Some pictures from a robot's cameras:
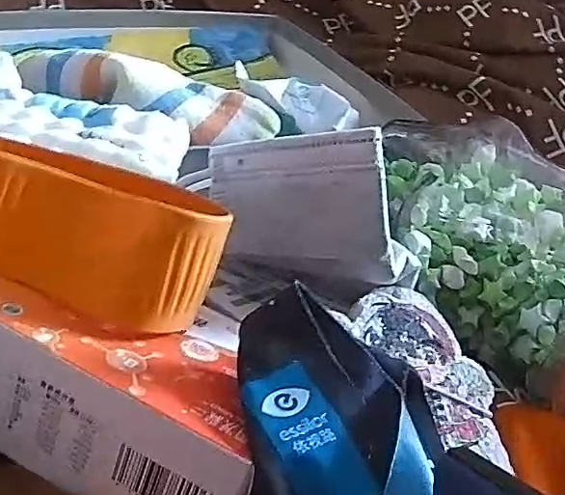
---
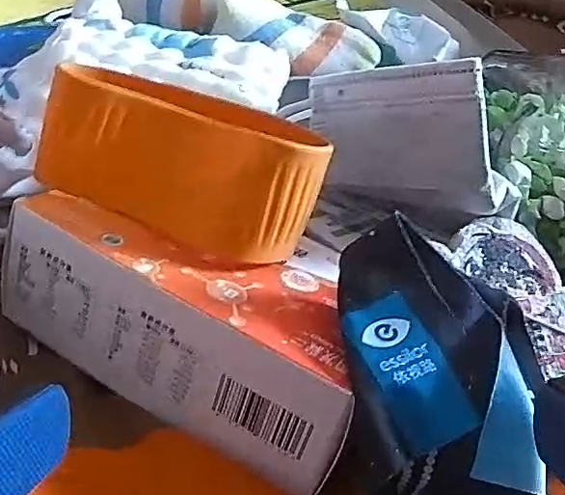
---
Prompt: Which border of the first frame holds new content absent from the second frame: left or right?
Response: Right

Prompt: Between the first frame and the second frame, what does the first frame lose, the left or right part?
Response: Left

